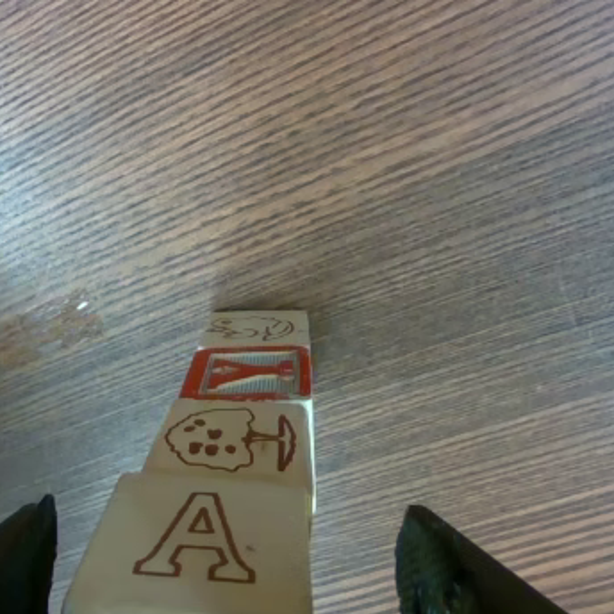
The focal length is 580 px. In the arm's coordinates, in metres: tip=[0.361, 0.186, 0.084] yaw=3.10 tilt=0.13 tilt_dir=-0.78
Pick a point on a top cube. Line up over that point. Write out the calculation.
Top cube: at (241, 329)
Going straight down, the gripper lands at: (256, 330)
Offset right in the picture ≈ -0.003 m
Offset up in the picture ≈ 0.007 m
Picture right, in the arm's axes = (cos(yaw), sin(yaw)) = (cos(3.10), sin(3.10)) = (-0.999, 0.042)
Picture up, in the arm's axes = (-sin(yaw), cos(yaw)) = (-0.042, -0.999)
Move = offset right * picture right + offset up * picture up = -0.003 * (-0.999, 0.042) + 0.007 * (-0.042, -0.999) = (0.003, -0.007) m
New position = tip + move = (0.361, 0.186) + (0.003, -0.007) = (0.364, 0.179) m
Distance to move = sqrt(0.003^2 + (-0.007)^2) = 0.008 m
Lined up before moving (within 0.02 m)? 0.008 < 0.02, so yes
